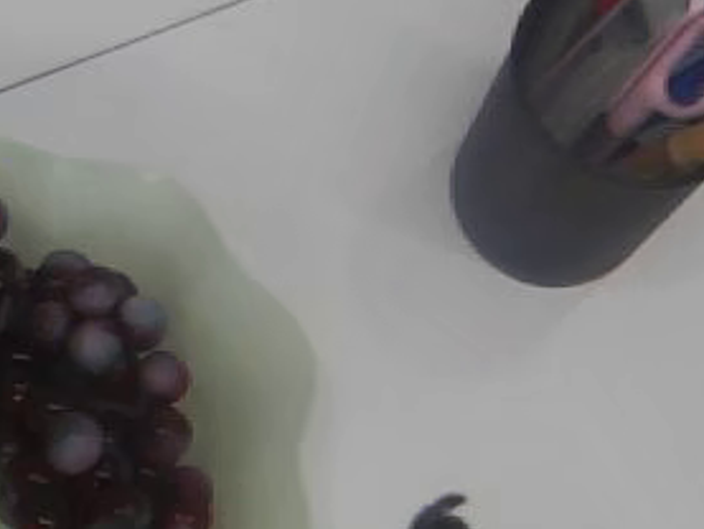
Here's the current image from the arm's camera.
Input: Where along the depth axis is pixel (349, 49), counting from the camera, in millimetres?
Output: 515 millimetres
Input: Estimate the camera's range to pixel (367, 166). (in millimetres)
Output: 499 millimetres
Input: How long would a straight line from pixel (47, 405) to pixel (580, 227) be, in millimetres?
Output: 188 millimetres
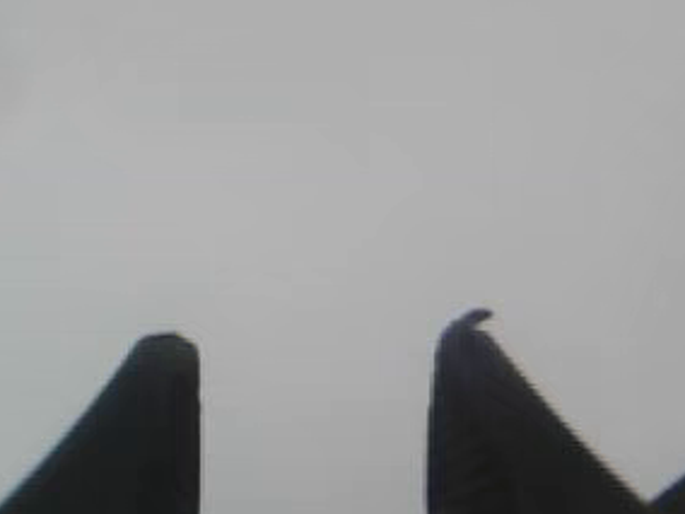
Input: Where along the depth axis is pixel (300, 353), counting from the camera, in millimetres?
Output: 379 millimetres
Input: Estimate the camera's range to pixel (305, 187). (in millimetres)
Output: 403 millimetres
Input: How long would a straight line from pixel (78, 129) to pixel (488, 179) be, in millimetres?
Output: 144 millimetres
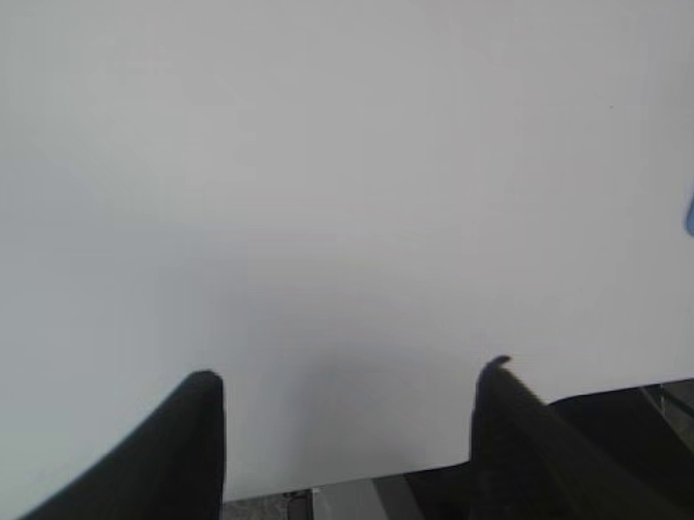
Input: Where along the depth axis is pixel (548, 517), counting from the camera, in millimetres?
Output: 85 millimetres
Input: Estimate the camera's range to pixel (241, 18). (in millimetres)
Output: 306 millimetres
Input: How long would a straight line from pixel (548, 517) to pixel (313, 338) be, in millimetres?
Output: 243 millimetres
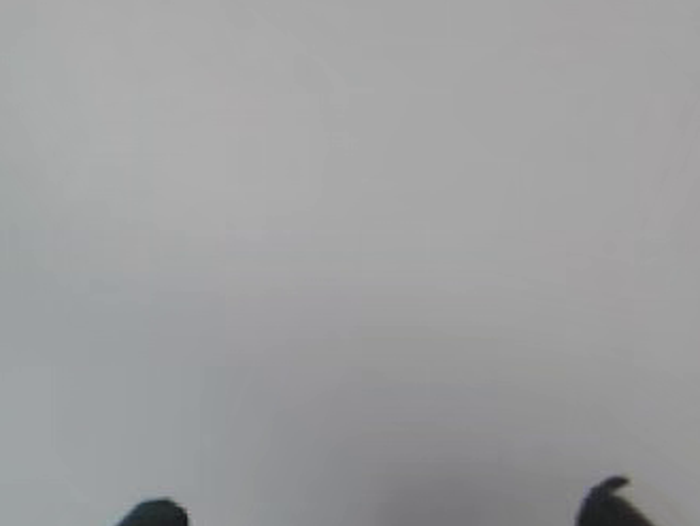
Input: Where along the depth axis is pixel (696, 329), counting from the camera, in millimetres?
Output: 323 millimetres
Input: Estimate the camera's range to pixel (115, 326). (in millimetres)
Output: 316 millimetres
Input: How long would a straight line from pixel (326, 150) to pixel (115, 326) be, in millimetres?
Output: 83 millimetres
